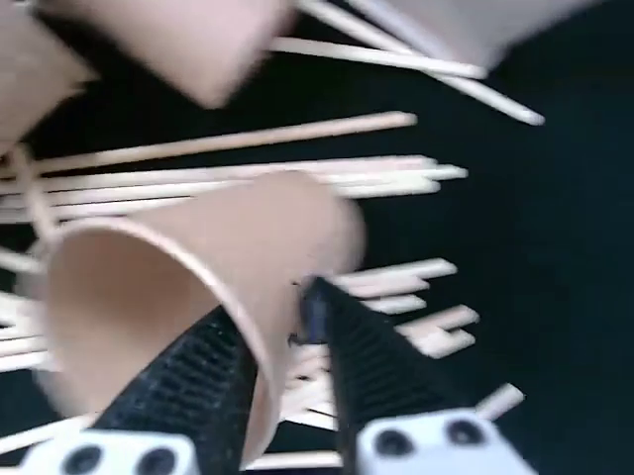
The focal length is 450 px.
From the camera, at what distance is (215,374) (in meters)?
0.096

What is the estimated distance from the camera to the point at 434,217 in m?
0.213

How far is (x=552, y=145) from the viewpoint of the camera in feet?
0.729

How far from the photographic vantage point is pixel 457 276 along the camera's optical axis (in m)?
0.216

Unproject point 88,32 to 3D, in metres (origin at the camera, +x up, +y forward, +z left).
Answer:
(0.081, 0.184, 0.091)

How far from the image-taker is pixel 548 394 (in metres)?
0.227

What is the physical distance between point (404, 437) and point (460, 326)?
148mm

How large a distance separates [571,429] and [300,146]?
19.8cm

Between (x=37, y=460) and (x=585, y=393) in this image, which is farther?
(x=585, y=393)

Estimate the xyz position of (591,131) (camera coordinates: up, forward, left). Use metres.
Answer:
(0.050, 0.226, -0.140)

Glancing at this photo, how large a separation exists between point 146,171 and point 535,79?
187 millimetres

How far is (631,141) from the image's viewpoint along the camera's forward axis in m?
0.229

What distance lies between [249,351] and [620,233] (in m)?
0.214

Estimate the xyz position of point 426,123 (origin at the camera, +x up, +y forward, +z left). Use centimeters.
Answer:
(5.1, 21.0, -5.4)

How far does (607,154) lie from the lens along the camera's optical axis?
0.747 ft

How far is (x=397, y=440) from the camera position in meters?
0.081

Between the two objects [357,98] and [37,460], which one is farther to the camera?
[357,98]

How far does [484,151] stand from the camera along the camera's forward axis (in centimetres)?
21.6

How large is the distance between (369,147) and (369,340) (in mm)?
118

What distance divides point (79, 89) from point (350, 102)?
114 mm

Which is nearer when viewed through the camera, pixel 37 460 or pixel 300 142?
pixel 37 460
